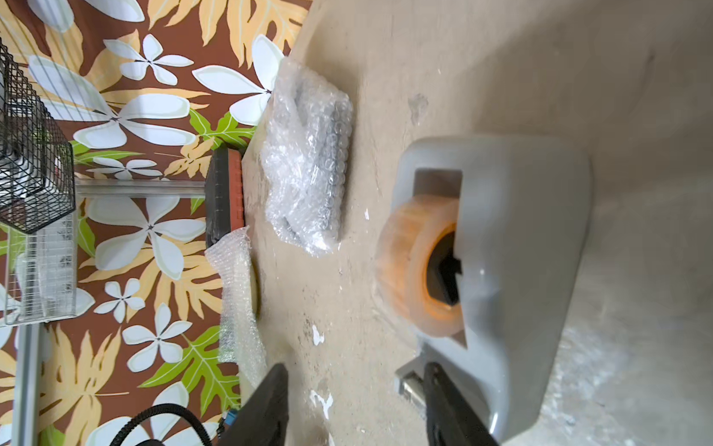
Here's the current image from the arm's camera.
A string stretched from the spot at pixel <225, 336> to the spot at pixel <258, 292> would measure 13.8 inches.
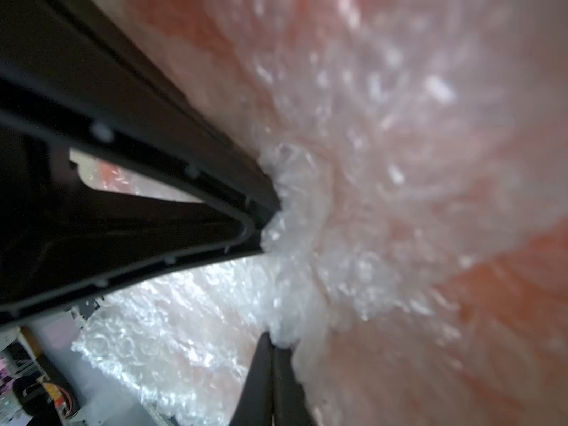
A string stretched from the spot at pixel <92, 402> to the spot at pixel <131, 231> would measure 21.3 inches.
